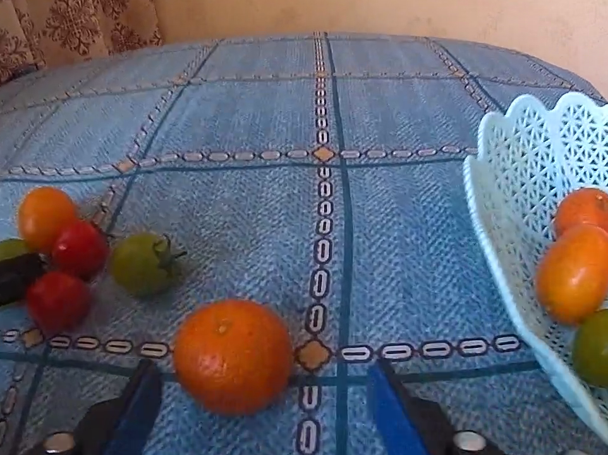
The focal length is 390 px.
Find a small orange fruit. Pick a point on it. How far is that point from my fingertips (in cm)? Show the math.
Where the fingertips would meet: at (265, 374), depth ≈ 12.9 cm
Small orange fruit: at (232, 348), depth ≈ 11.6 cm
Forward = object depth - fingertip depth = 11.6 - 12.9 = -1.3 cm
Right of the fingertips ≈ -1.0 cm
Down from the fingertips ≈ -1.2 cm
Straight-line distance = √(forward² + right² + down²) = √((-1.3)² + (-1.0)² + (-1.2)²) = 2.0 cm
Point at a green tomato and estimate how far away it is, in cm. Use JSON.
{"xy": [144, 262], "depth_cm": 15.4}
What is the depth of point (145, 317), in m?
0.162
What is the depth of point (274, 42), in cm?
38.5
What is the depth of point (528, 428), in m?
0.107
